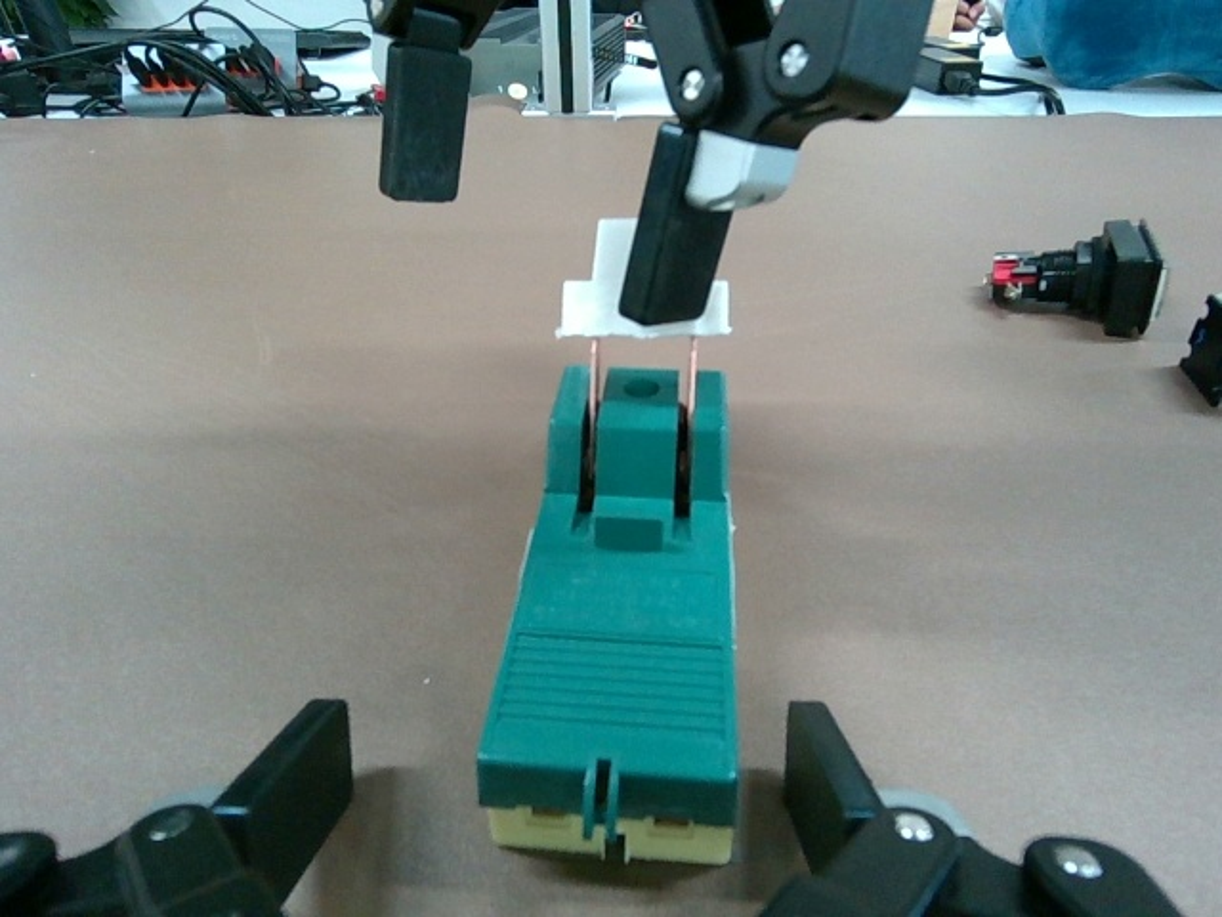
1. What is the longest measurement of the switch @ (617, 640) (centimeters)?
It's 10.9 centimeters long.
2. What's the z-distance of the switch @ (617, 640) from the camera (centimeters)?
The switch @ (617, 640) sits about 13.8 centimeters away.
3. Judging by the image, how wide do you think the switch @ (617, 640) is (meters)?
I'd put it at 0.043 meters.
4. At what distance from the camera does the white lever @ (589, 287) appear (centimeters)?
It's 18.1 centimeters away.
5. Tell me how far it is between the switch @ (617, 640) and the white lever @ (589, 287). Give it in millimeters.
Somewhere around 88 millimeters.
